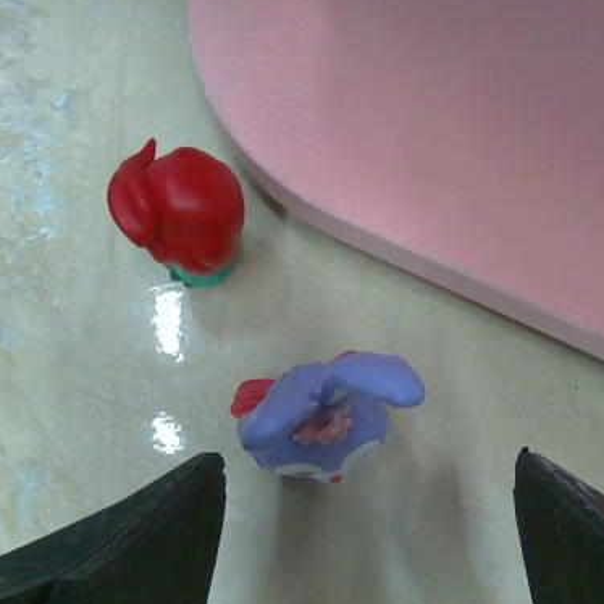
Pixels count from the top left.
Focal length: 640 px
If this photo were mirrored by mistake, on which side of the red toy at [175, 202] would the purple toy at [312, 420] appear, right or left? left
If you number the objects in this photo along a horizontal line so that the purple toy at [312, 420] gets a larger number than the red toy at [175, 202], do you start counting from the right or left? left
